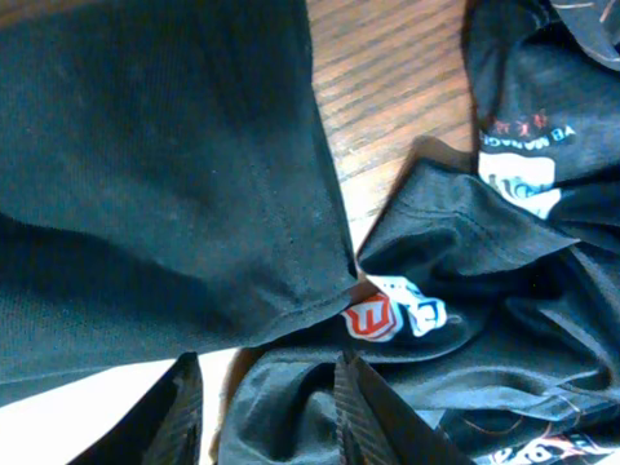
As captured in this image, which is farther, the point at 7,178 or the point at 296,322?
the point at 296,322

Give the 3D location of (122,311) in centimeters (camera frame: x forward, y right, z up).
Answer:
(13.5, -6.3, -2.7)

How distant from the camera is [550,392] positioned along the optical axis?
169 millimetres

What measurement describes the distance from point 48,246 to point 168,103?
6.0 cm

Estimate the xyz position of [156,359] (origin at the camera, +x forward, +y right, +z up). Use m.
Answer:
(0.153, -0.058, -0.048)

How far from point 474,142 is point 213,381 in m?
0.141

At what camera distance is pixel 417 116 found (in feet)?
0.453

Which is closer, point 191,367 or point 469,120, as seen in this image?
point 191,367

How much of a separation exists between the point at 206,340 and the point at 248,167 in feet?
0.222

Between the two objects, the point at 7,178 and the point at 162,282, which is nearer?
the point at 7,178

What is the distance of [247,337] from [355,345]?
4.1 cm

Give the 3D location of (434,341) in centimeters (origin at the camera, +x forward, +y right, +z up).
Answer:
(15.6, 4.4, -3.9)

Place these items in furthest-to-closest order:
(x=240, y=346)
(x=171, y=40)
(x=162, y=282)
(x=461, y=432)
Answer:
(x=461, y=432) → (x=240, y=346) → (x=162, y=282) → (x=171, y=40)

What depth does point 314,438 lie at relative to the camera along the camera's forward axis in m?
0.176

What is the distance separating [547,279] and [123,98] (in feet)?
0.528

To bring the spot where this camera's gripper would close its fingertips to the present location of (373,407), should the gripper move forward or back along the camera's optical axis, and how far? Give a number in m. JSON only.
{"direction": "back", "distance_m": 0.026}

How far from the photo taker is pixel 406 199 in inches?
5.88

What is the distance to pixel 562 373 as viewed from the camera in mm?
160

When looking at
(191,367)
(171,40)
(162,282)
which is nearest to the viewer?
(191,367)

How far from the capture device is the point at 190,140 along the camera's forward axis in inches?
4.73

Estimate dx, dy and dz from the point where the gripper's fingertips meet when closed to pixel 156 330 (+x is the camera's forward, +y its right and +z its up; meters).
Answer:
(0.048, -0.043, 0.000)

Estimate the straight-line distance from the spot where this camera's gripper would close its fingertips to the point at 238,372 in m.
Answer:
0.093

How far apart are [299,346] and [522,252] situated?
0.288ft

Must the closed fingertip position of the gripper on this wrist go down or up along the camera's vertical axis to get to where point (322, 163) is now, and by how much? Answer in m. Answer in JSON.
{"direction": "up", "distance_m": 0.057}

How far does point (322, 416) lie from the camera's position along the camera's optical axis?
0.573 feet

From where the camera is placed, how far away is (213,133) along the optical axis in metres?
0.121

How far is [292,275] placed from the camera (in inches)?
5.91
